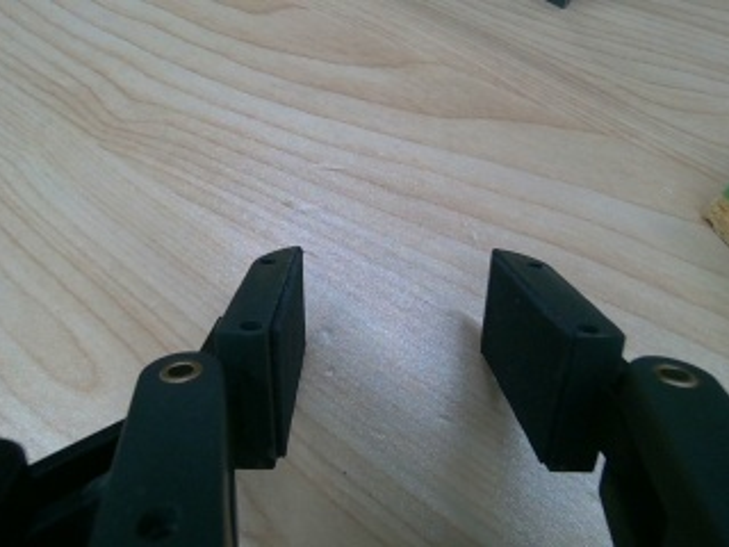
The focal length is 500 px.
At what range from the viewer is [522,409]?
0.263 feet

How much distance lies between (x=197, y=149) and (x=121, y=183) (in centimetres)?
2.2

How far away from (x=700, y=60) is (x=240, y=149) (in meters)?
0.149

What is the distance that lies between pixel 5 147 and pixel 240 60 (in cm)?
7.2

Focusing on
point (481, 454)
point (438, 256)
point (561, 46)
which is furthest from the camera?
point (561, 46)

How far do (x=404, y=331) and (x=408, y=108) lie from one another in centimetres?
7.1

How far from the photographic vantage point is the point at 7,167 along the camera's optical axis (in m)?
0.133

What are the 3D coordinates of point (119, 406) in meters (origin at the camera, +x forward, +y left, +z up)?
(0.101, 0.051, -0.028)

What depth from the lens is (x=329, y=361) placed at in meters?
0.107

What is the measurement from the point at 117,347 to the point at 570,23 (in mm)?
172

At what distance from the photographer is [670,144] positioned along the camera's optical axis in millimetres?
142

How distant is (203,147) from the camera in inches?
5.40

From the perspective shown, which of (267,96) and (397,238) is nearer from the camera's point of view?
(397,238)

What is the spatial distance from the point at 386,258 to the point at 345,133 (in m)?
0.043

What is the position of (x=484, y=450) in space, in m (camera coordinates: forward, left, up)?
(0.099, -0.024, -0.035)

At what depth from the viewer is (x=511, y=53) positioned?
160 millimetres

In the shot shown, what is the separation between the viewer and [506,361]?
0.086 metres

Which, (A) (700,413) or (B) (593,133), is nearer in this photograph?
(A) (700,413)

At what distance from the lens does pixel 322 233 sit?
0.405ft

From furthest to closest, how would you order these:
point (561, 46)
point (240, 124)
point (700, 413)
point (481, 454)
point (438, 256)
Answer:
point (561, 46), point (240, 124), point (438, 256), point (481, 454), point (700, 413)

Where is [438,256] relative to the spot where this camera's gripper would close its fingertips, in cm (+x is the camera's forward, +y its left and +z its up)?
(0.8, -1.1, 1.1)

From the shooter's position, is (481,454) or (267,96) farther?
(267,96)

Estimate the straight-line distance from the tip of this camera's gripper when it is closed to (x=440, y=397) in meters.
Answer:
0.023

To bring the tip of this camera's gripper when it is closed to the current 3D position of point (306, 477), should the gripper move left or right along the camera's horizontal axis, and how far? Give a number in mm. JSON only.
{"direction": "left", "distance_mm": 18}

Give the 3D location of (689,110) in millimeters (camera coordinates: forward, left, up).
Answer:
(149, -97, 49)

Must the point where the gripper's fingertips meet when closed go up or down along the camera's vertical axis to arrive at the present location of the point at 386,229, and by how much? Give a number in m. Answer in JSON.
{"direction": "up", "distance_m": 0.018}

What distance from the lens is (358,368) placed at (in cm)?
10.7
